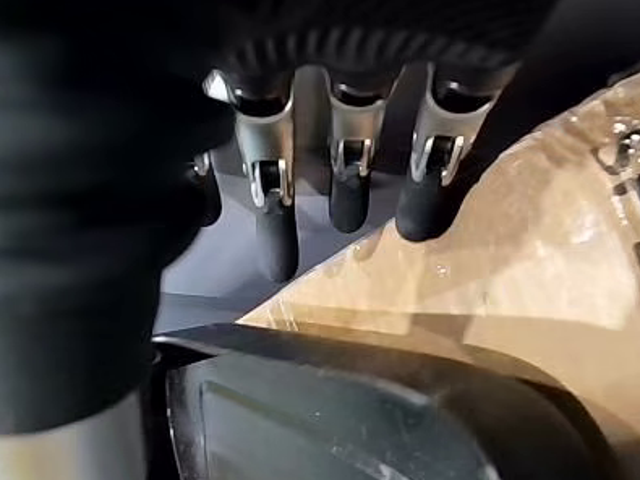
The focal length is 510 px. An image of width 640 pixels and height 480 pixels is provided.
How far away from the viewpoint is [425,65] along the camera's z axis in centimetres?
14.6

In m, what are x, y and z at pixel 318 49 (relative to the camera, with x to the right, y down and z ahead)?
(0.000, -0.026, 0.075)

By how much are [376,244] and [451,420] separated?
7.3 centimetres

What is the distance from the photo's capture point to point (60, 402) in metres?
0.058

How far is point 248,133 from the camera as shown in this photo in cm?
13.3

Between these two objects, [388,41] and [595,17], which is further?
[595,17]

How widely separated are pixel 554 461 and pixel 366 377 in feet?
0.164

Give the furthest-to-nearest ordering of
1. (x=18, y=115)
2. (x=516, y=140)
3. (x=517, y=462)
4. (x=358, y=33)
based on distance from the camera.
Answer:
(x=516, y=140) > (x=517, y=462) > (x=358, y=33) > (x=18, y=115)

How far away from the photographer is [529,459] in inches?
4.39

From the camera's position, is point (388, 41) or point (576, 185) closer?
point (388, 41)

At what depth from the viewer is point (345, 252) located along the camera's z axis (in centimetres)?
18.8

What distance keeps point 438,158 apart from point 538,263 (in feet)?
0.122

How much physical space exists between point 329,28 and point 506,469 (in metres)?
0.094

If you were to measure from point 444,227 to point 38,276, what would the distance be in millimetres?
122

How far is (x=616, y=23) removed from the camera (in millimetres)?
118

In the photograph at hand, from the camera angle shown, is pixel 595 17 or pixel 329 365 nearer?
pixel 595 17

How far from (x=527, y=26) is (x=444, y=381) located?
0.084m

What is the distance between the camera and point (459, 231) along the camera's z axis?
0.152m

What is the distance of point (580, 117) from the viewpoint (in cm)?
12.6

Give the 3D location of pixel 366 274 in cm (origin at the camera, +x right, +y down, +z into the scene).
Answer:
(1.6, 1.2, 18.1)

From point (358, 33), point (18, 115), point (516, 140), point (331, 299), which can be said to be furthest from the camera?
point (331, 299)

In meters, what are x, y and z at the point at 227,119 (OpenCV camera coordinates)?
(-0.012, -0.015, 0.067)

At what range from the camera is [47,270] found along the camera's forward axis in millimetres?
51
